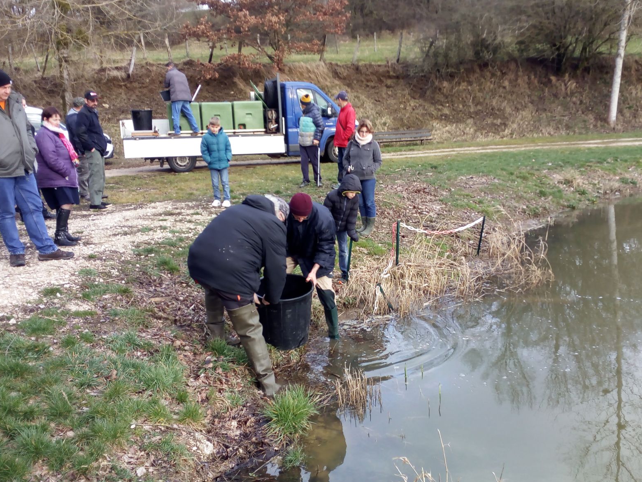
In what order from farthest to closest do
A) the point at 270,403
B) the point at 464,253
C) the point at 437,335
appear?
the point at 464,253 → the point at 437,335 → the point at 270,403

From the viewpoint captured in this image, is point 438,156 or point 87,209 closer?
point 87,209

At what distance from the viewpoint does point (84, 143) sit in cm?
1072

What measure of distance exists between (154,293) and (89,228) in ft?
9.49

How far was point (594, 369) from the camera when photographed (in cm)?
655

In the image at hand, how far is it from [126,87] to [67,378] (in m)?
21.4

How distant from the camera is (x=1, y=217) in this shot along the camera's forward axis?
6.93 meters

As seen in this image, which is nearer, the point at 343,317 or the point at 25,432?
the point at 25,432

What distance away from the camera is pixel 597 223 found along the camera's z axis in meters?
13.0

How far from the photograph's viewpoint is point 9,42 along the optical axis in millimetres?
19495

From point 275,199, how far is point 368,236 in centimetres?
478

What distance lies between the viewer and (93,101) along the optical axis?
10.4 m

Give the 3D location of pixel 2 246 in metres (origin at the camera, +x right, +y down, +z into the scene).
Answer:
(-4.16, 0.08, 8.47)

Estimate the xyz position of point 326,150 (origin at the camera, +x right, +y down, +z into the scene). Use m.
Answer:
(0.15, -2.30, 16.33)

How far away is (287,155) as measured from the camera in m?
17.7

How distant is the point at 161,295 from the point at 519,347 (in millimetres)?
4139

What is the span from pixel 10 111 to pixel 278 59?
1929 cm

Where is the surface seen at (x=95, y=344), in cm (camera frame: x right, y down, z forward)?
(-206, 94, 586)

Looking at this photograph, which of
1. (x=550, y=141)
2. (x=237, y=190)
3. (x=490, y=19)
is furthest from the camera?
(x=490, y=19)

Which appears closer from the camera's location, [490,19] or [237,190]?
[237,190]

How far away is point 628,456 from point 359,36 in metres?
32.0

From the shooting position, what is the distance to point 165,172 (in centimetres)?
1640

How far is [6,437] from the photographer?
4459 mm
